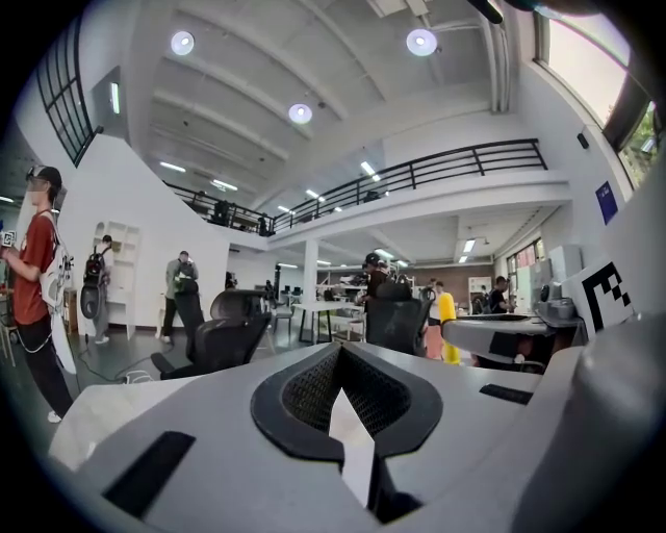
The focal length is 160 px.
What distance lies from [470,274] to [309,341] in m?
5.929

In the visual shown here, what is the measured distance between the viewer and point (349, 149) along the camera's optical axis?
12.341 feet

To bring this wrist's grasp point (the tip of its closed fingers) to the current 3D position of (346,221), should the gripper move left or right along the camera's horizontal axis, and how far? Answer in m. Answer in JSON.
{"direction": "right", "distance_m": 0.167}

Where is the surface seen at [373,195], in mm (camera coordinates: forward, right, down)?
(3598, 856, -1712)

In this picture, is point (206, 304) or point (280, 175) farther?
point (280, 175)

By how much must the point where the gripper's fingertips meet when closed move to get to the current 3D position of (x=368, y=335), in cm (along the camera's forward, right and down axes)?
(137.5, 30.3, 65.2)

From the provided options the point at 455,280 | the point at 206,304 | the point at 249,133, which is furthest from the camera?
the point at 455,280

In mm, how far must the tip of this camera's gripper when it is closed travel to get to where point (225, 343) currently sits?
841

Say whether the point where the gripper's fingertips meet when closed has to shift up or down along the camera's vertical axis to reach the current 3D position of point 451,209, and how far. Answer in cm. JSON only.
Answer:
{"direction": "up", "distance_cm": 93.7}

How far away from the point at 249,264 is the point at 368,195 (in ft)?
14.090

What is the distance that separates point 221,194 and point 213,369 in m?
7.153

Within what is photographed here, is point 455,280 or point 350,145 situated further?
point 455,280

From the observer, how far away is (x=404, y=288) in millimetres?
1388

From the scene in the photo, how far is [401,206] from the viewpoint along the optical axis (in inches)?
102.35

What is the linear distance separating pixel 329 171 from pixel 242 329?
18.089ft

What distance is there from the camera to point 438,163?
2.424 m

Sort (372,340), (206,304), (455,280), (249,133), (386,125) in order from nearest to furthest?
(372,340) → (206,304) → (386,125) → (249,133) → (455,280)

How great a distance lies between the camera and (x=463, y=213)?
212.3 centimetres

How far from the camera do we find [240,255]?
4.682 m

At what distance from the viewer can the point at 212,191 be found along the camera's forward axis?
194.51 inches

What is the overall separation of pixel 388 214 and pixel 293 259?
161.75 inches

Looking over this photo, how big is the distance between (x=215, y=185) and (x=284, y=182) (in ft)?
9.347

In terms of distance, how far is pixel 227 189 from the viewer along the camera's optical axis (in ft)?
17.283

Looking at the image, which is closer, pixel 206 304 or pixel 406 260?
pixel 206 304

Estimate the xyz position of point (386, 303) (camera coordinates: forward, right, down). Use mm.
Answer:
(1455, 468, 366)

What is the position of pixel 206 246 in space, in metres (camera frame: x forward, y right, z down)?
(2.710, -2.728, -0.401)

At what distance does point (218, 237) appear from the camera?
2.972 meters
